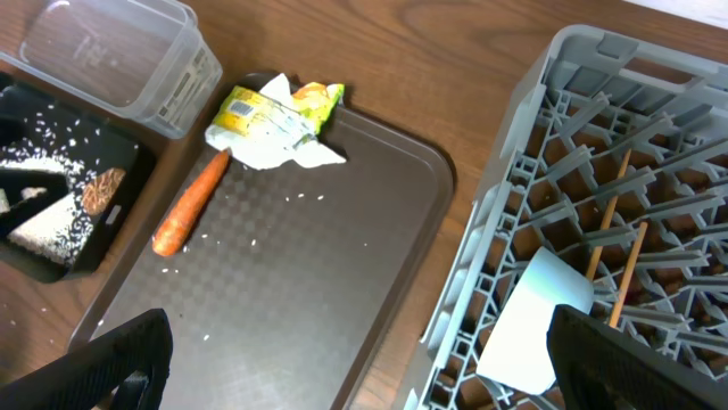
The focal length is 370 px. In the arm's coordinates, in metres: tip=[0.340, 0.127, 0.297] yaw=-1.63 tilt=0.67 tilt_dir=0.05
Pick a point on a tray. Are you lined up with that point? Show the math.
Tray: at (279, 290)
Where the gripper would land if lowered straight down: (387, 305)
Error right in the picture ≈ -0.117 m
Error up in the picture ≈ 0.014 m
Picture right, in the arm's axes = (cos(yaw), sin(yaw)) = (cos(-1.63), sin(-1.63)) = (-0.059, -0.998)
Picture up, in the arm's axes = (-sin(yaw), cos(yaw)) = (0.998, -0.059)
Move = error right * picture right + error up * picture up = -0.117 * (-0.059, -0.998) + 0.014 * (0.998, -0.059) = (0.021, 0.116) m
New position = tip + move = (0.340, 0.127) + (0.021, 0.116) = (0.361, 0.243) m
Length of the move = sqrt(0.021^2 + 0.116^2) = 0.118 m
Lined up (within 0.02 m)? 0.118 >= 0.02, so no
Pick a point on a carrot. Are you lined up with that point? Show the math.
Carrot: at (175, 228)
Where the gripper would land if lowered straight down: (387, 305)
Error right in the picture ≈ -0.228 m
Error up in the picture ≈ 0.079 m
Picture right, in the arm's axes = (cos(yaw), sin(yaw)) = (cos(-1.63), sin(-1.63)) = (-0.059, -0.998)
Picture up, in the arm's axes = (-sin(yaw), cos(yaw)) = (0.998, -0.059)
Move = error right * picture right + error up * picture up = -0.228 * (-0.059, -0.998) + 0.079 * (0.998, -0.059) = (0.092, 0.223) m
New position = tip + move = (0.340, 0.127) + (0.092, 0.223) = (0.432, 0.350) m
Length of the move = sqrt(0.092^2 + 0.223^2) = 0.241 m
Lined up (within 0.02 m)? 0.241 >= 0.02, so no
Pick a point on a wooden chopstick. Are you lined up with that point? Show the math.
Wooden chopstick: at (643, 226)
Where the gripper would land if lowered straight down: (387, 305)
Error right in the picture ≈ 0.252 m
Error up in the picture ≈ 0.077 m
Picture right, in the arm's axes = (cos(yaw), sin(yaw)) = (cos(-1.63), sin(-1.63)) = (-0.059, -0.998)
Picture up, in the arm's axes = (-sin(yaw), cos(yaw)) = (0.998, -0.059)
Move = error right * picture right + error up * picture up = 0.252 * (-0.059, -0.998) + 0.077 * (0.998, -0.059) = (0.062, -0.256) m
New position = tip + move = (0.340, 0.127) + (0.062, -0.256) = (0.402, -0.129) m
Length of the move = sqrt(0.062^2 + (-0.256)^2) = 0.263 m
Lined up (within 0.02 m)? 0.263 >= 0.02, so no
